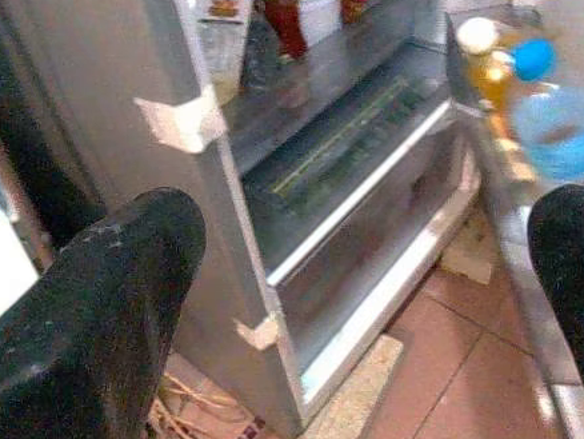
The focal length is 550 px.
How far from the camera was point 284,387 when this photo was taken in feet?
2.256

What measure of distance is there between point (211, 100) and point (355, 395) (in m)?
0.595

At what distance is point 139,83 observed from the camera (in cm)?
34.6

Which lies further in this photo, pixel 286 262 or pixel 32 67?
pixel 286 262

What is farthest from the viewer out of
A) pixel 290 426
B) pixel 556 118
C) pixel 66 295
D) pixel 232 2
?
pixel 290 426

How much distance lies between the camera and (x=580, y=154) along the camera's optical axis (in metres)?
0.421

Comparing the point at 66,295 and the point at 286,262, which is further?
the point at 286,262

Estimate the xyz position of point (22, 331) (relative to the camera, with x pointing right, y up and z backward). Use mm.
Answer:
(-30, -12, -64)

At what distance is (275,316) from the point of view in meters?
0.570

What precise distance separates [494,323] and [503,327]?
1.6 cm

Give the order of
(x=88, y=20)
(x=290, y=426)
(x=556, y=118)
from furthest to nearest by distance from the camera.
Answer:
(x=290, y=426)
(x=556, y=118)
(x=88, y=20)

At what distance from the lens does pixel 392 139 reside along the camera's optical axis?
0.707 metres

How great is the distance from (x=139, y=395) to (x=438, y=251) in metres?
0.886

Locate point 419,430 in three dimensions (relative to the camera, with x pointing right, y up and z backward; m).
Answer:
(0.188, -0.310, -0.809)

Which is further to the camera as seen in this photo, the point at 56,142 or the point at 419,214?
the point at 419,214

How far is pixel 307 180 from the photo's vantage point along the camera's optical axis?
66.1 centimetres

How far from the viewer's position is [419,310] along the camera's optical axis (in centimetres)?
93.9

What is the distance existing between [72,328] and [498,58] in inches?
18.96

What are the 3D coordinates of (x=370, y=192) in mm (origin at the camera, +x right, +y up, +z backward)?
(92, 32, -644)

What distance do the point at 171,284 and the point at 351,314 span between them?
759mm

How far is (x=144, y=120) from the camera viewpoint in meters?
0.377

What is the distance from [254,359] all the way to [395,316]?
0.395 metres

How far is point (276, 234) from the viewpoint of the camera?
609 mm
